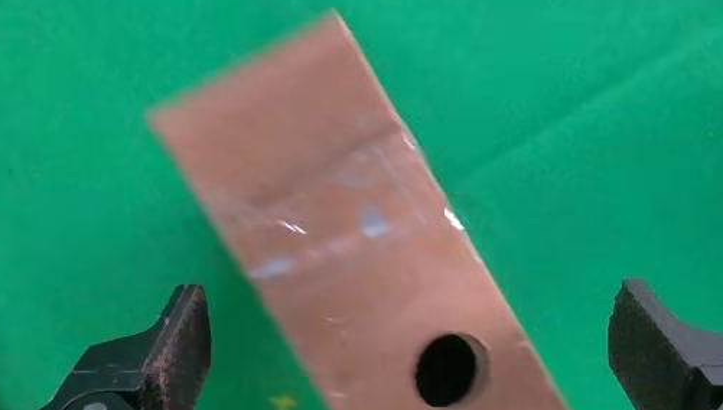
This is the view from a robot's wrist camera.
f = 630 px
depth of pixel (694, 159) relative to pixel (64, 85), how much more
Approx. 6.3 cm
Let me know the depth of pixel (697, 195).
Approx. 42.8 cm
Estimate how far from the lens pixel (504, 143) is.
Approx. 40.6 cm
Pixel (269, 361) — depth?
Approx. 38.1 cm
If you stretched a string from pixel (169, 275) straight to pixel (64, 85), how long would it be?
Approx. 12.2 cm
